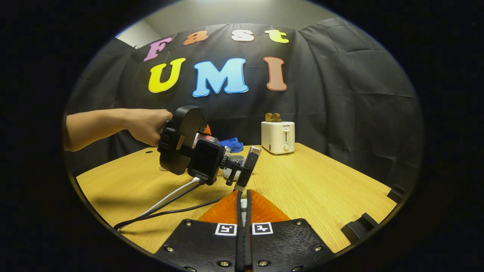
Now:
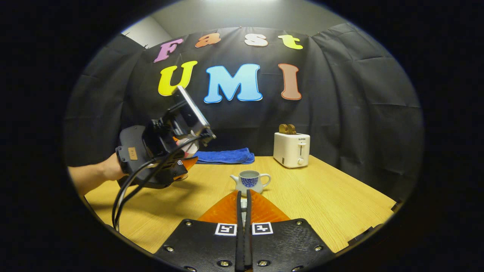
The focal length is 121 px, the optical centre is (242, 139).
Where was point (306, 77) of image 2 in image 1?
[291, 69]
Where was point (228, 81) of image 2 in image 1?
[215, 75]
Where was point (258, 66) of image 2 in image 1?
[244, 60]
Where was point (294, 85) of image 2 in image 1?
[280, 76]
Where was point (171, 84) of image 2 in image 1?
[161, 81]
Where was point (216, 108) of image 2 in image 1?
[204, 101]
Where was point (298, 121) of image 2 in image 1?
[284, 110]
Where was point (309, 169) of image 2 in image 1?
[295, 155]
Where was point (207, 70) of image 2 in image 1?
[195, 66]
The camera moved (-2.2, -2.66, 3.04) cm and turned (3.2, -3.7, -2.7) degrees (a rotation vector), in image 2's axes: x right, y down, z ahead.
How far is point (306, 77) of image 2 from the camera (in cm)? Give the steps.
Same point in image 1: (291, 69)
Lens distortion: too large to triangulate
Depth by eye ≈ 66.9 cm
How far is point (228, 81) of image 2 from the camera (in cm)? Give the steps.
Same point in image 1: (215, 75)
Lens distortion: too large to triangulate
Depth by eye ≈ 67.0 cm
